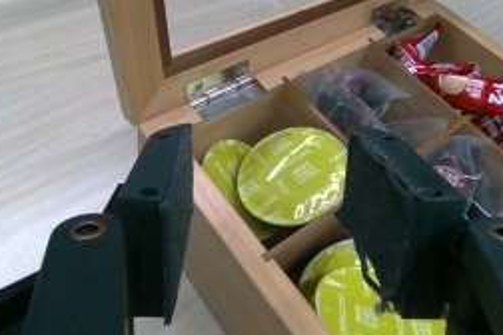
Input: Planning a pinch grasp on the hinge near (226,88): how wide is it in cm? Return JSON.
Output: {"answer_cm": 1.9}
